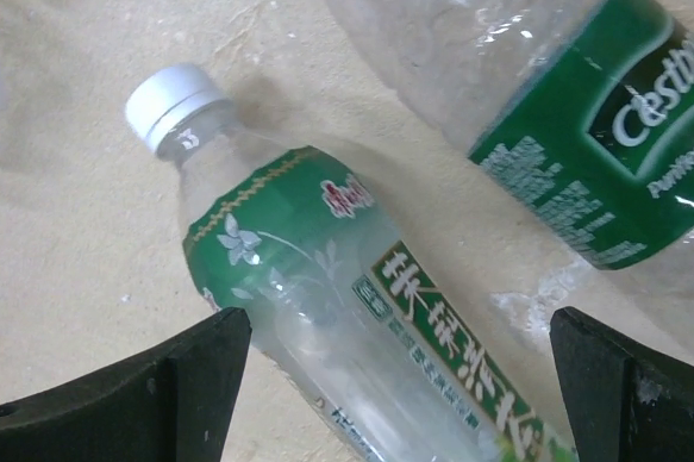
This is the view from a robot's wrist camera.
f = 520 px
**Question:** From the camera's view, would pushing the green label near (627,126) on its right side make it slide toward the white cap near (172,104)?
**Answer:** Yes.

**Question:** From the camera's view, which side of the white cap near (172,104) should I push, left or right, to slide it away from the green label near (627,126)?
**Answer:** Right.

